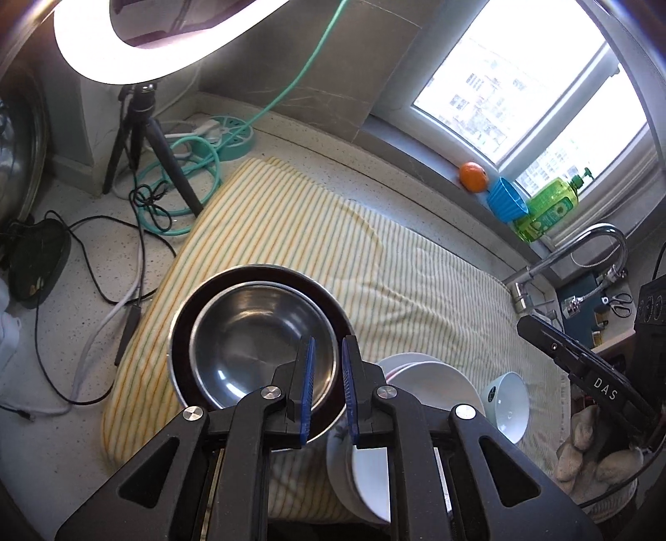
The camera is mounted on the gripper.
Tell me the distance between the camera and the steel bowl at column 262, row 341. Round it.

8in.

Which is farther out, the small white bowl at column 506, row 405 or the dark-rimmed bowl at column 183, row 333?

The small white bowl.

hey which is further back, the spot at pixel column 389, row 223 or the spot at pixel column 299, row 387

The spot at pixel column 389, row 223.

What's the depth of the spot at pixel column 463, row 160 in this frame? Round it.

21in.

